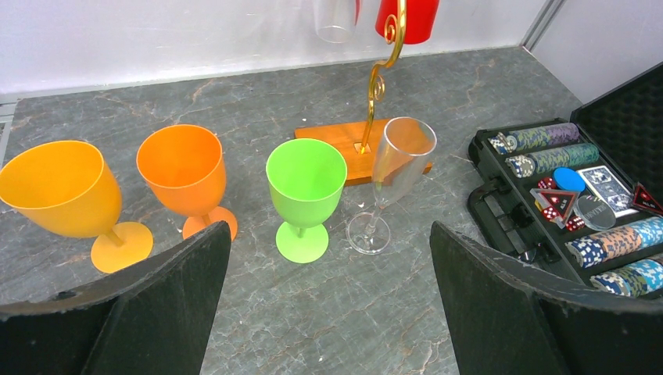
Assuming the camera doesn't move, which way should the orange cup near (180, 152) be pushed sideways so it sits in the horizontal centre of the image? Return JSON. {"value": "right"}
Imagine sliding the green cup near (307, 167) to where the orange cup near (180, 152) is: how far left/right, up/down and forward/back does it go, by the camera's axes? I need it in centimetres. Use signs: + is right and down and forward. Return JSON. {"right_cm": -14.4, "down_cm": -1.6, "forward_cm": -1.3}
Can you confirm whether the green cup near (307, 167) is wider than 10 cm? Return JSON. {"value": false}
